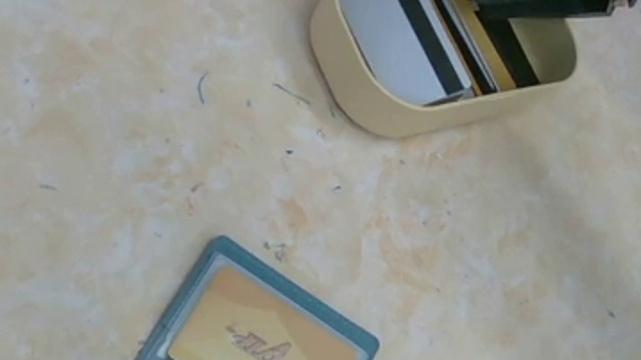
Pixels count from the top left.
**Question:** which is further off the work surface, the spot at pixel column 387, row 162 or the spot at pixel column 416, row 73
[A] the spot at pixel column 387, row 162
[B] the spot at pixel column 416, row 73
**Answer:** B

